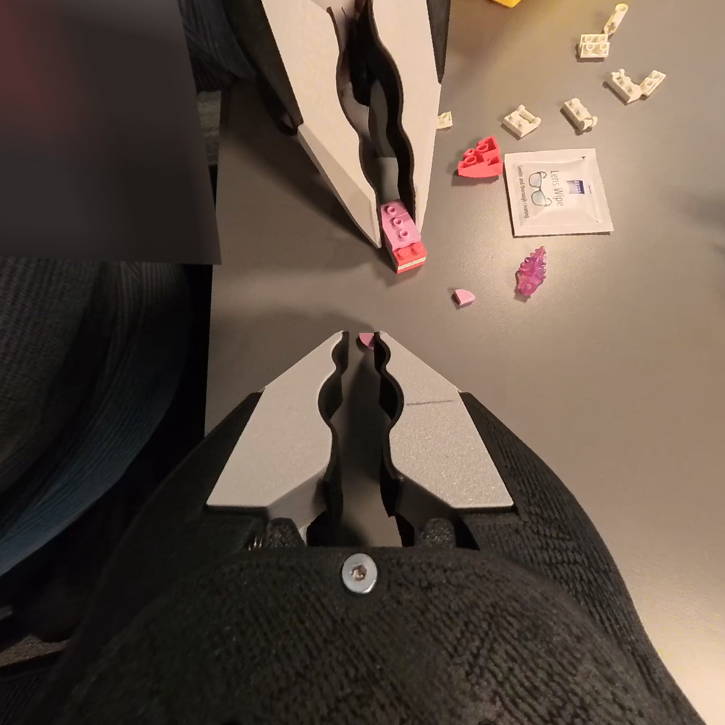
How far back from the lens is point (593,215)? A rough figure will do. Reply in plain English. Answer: About 16 cm from the camera.
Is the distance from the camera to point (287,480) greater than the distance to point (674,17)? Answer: no
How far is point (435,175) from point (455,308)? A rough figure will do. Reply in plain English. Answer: It comes to 9 cm.
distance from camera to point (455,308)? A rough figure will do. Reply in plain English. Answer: Close to 16 cm.
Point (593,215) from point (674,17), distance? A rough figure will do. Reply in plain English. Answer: It comes to 17 cm.
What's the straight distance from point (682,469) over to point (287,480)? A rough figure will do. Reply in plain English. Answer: roughly 16 cm
